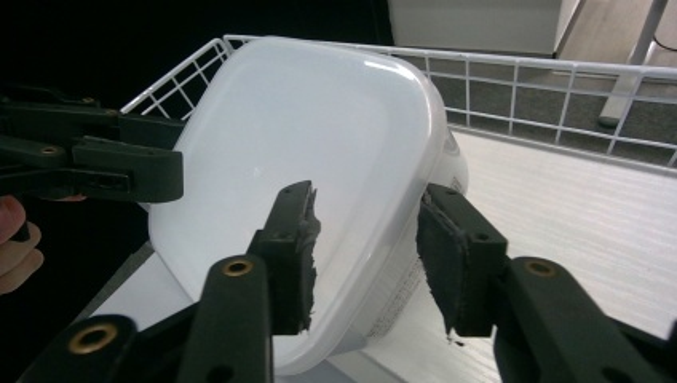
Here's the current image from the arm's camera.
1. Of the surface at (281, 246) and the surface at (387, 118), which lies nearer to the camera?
surface at (281, 246)
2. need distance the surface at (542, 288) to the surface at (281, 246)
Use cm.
5.0
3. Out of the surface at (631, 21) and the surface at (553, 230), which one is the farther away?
surface at (631, 21)
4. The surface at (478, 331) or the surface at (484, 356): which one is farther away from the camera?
surface at (484, 356)
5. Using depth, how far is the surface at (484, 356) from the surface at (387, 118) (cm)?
10.6
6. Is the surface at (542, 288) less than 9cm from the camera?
Yes
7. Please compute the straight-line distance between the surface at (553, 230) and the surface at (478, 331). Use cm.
11.8
